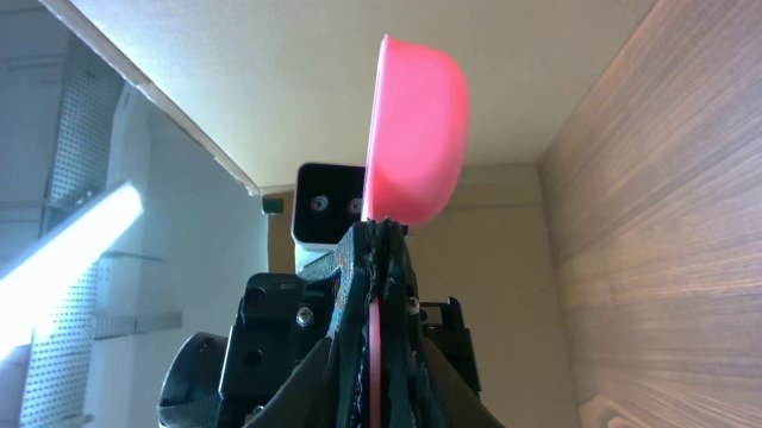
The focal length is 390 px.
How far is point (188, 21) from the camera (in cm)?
51.4
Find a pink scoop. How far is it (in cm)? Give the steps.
Location: (419, 119)
Opposite edges: (407, 223), (429, 47)
Span in the image = sqrt((429 - 407)^2 + (223 - 47)^2) = 177 px
Actual span ≈ 6.1 cm
Depth = focal length * actual span / span in the image = 390 * 6.1 / 177 = 13.4 cm
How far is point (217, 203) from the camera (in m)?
2.458
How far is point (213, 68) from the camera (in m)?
0.606
